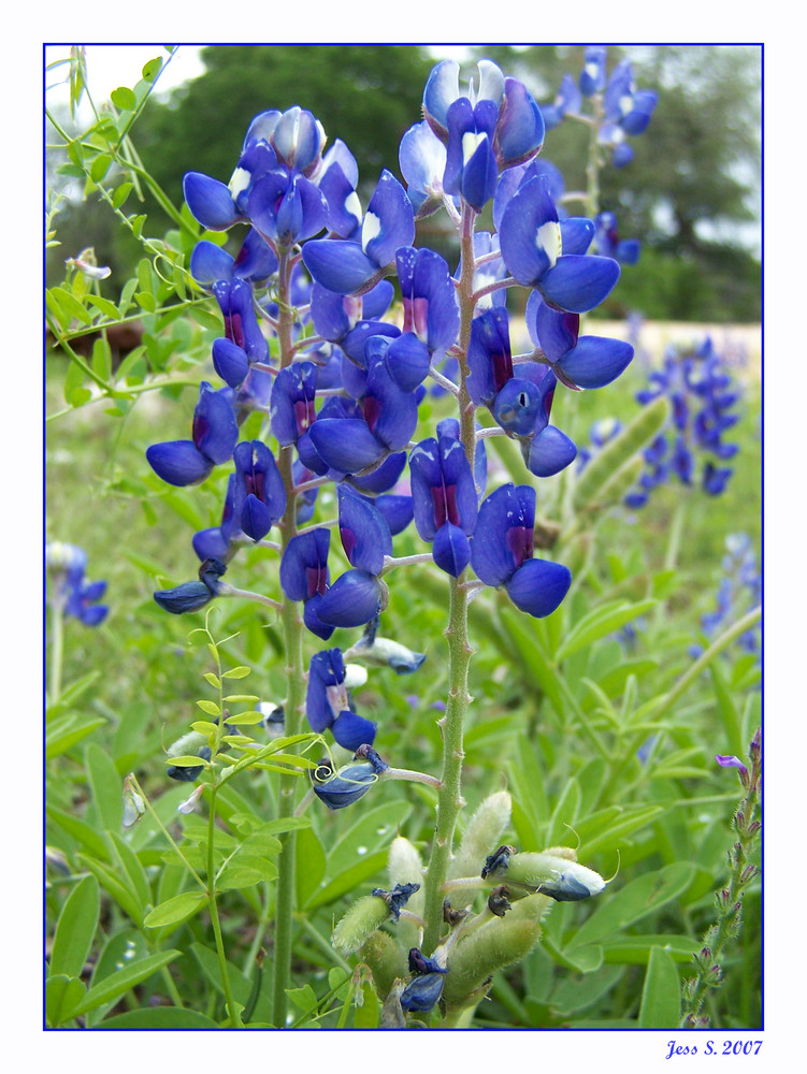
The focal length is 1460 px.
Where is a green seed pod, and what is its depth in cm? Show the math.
Location: (620, 452)
Endpoints: (574, 506), (666, 398)
Size in the image = sqrt((666 - 574)^2 + (506 - 398)^2) = 142 px
Physical size ≈ 3.0 cm
Depth = focal length * physical size / size in the image = 1460 * 3.0 / 142 = 30.8 cm
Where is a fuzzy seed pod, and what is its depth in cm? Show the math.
Location: (479, 842)
Endpoints: (451, 904), (503, 791)
Size in the image = sqrt((503 - 451)^2 + (904 - 791)^2) = 124 px
Physical size ≈ 1.8 cm
Depth = focal length * physical size / size in the image = 1460 * 1.8 / 124 = 21.2 cm
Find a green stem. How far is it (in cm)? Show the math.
Location: (293, 698)
Endpoints: (283, 1026), (288, 258)
Size in the image = sqrt((288 - 283)^2 + (1026 - 258)^2) = 768 px
Physical size ≈ 11.6 cm
Depth = focal length * physical size / size in the image = 1460 * 11.6 / 768 = 22.1 cm
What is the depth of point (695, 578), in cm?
45.9
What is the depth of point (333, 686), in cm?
21.3
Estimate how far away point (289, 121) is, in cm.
21.4
